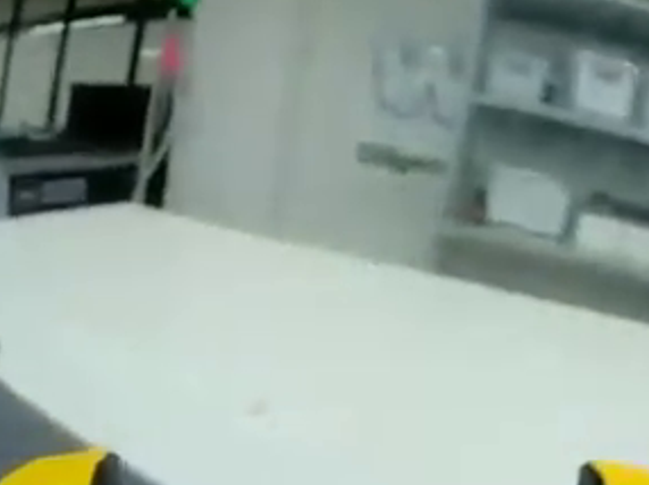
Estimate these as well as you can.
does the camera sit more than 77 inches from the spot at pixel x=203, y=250 Nope
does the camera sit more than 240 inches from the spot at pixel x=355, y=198 Nope
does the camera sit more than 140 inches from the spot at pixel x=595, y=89 Nope
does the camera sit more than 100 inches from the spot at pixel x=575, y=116 Nope
